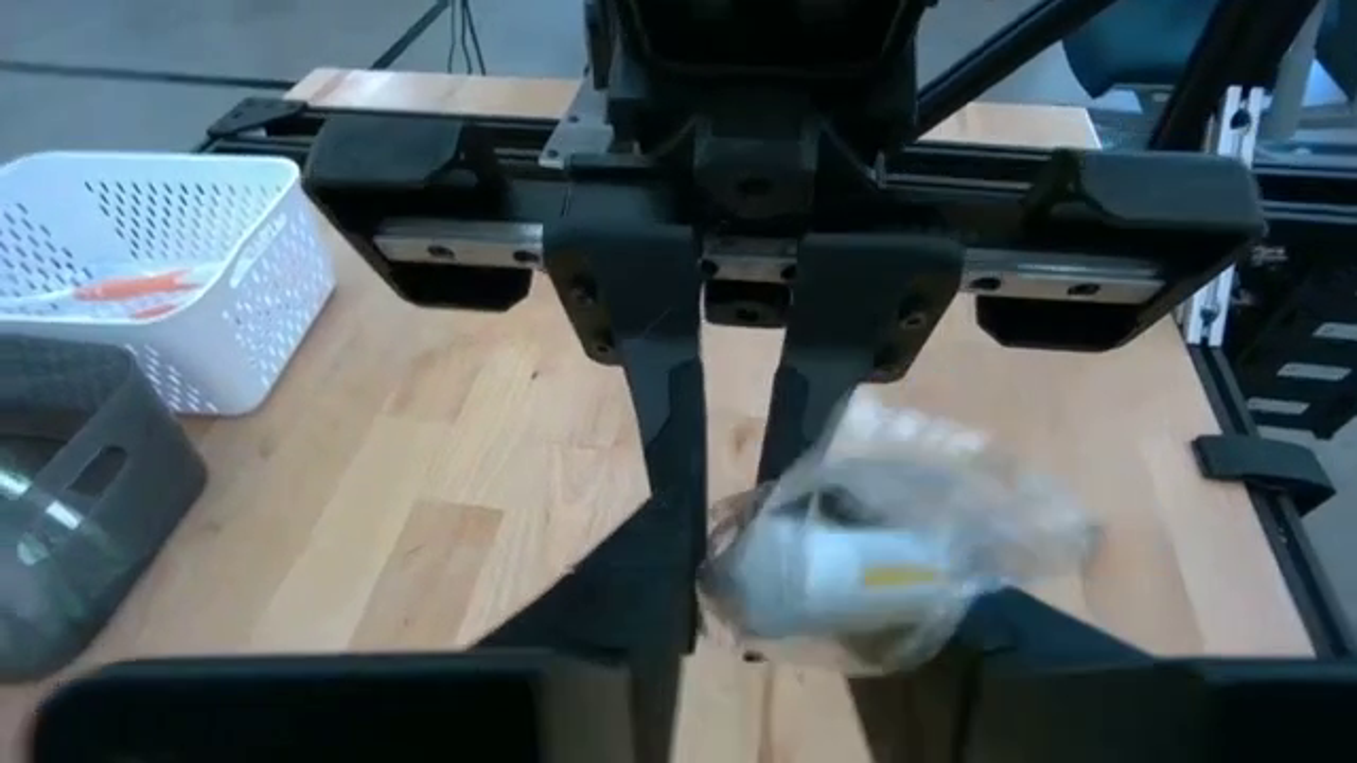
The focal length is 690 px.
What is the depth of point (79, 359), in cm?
33.3
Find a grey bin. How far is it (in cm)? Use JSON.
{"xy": [100, 465], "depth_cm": 30.0}
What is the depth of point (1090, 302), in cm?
16.1
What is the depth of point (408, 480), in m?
0.37
